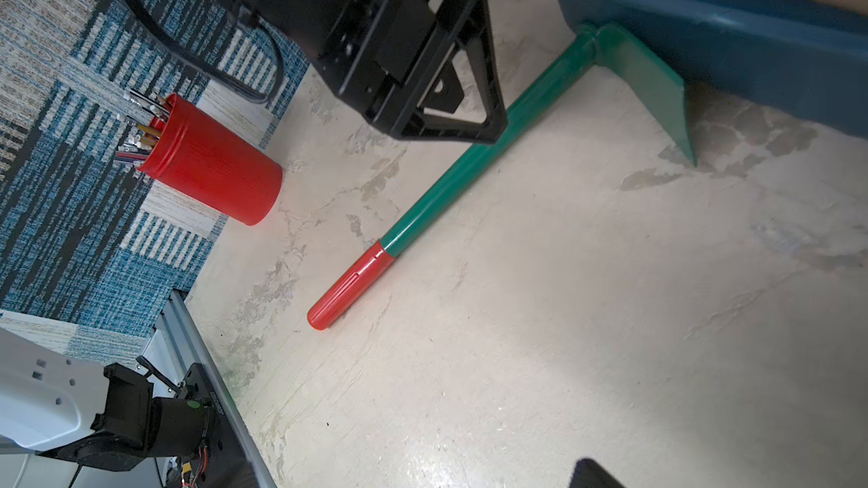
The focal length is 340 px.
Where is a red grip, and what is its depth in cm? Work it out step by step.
Location: (375, 261)
Opposite edges: (312, 325), (385, 251)
Apparent span = √((385 - 312)² + (325 - 251)²) = 104 px
Real span ≈ 10.8 cm
Depth = focal length × real span / apparent span = 340 × 10.8 / 104 = 35.3 cm
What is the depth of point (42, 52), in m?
0.450
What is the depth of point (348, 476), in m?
0.304
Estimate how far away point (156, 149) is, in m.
0.414
